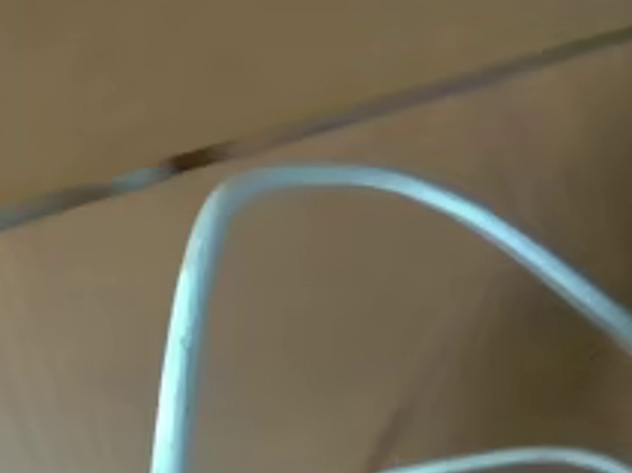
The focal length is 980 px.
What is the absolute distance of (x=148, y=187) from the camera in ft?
0.954

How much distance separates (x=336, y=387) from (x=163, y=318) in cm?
5.4

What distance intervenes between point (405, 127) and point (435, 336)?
0.064m

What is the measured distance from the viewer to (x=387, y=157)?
29.9cm

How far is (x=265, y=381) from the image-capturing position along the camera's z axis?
0.279 meters

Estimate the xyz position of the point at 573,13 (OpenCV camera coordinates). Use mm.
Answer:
(71, -63, 298)

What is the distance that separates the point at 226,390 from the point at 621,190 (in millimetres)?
130

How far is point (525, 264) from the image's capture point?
0.966ft

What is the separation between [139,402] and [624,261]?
0.478 feet

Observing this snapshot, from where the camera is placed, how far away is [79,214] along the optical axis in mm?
287

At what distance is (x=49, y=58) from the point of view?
0.783 feet

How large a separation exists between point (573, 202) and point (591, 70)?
0.135ft

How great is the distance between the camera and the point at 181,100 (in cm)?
26.9

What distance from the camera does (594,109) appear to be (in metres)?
0.308

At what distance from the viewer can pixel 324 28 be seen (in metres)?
0.266

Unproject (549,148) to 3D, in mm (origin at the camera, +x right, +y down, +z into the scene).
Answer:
(67, -25, 304)

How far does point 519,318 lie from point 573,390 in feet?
0.082

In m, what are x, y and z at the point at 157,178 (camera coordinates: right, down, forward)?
(-0.048, -0.017, 0.291)
